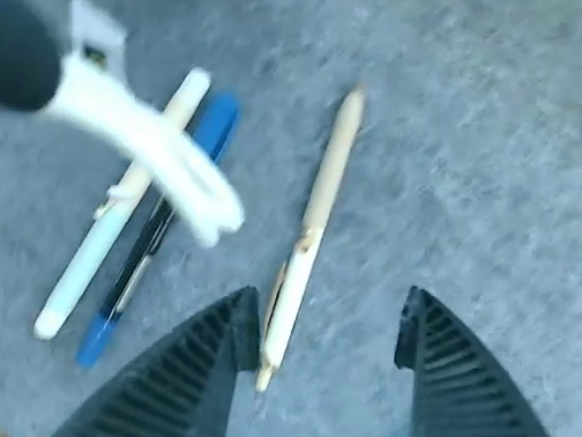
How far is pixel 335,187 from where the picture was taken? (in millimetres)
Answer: roughly 242 mm
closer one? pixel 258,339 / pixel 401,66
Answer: pixel 258,339
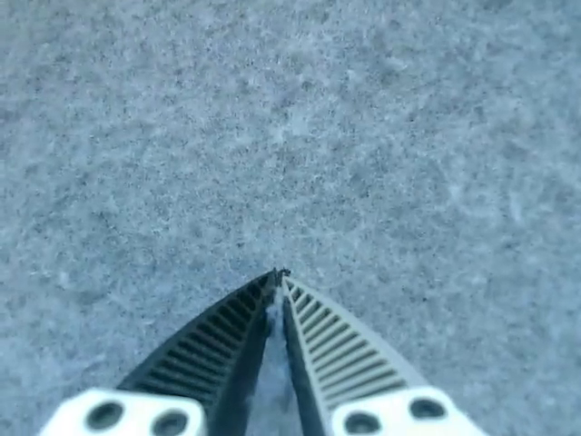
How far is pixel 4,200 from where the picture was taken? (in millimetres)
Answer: roughly 161 mm
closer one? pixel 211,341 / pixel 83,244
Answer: pixel 211,341
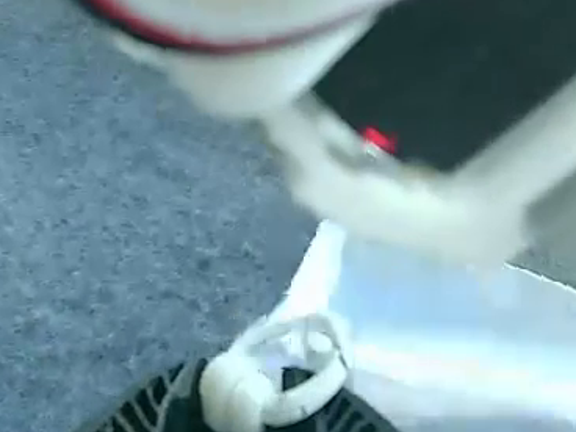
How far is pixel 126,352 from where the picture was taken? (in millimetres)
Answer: roughly 300 mm
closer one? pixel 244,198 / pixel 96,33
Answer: pixel 244,198
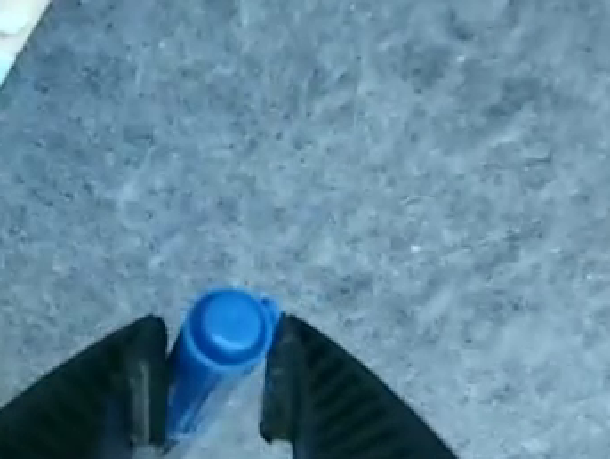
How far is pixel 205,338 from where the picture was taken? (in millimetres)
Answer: roughly 113 mm
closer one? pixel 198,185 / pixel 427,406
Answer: pixel 198,185
